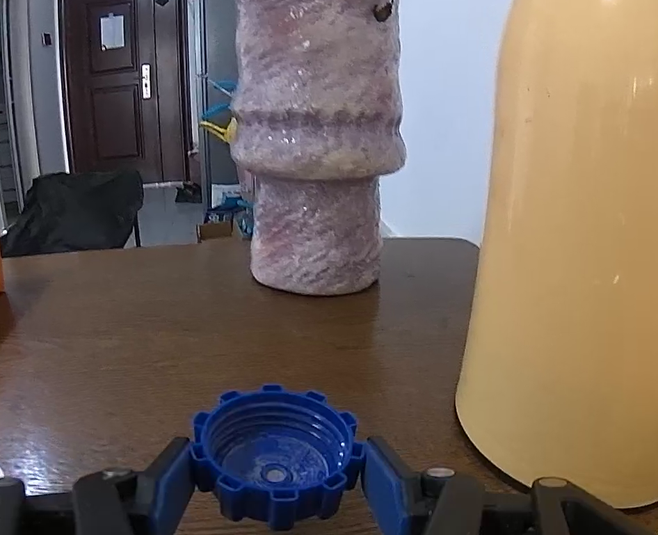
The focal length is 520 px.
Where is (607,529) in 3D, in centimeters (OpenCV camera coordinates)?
(4.9, 4.3, 7.1)

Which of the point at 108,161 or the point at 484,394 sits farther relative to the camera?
the point at 108,161

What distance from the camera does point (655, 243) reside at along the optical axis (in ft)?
0.506

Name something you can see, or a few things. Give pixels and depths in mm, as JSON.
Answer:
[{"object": "blue cap", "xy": [276, 469], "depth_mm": 140}, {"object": "yellow flask", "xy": [619, 213], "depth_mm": 160}]

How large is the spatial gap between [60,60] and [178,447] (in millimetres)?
4776

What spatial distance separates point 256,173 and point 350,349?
14.6cm

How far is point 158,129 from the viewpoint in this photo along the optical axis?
427.8 cm

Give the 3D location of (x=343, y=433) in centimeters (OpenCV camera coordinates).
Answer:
(0.5, 4.7, 14.3)

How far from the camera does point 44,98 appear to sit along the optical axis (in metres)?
3.659

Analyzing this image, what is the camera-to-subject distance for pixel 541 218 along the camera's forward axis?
0.612ft

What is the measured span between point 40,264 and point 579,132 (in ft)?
1.574

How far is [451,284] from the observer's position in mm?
430

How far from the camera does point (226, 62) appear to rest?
268.2 cm

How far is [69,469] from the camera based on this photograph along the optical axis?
7.96 inches

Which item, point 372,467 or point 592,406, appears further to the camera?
point 592,406

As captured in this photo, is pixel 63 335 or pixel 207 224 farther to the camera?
pixel 207 224

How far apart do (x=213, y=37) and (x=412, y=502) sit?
2921 mm

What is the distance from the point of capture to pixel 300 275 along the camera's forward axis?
0.388m
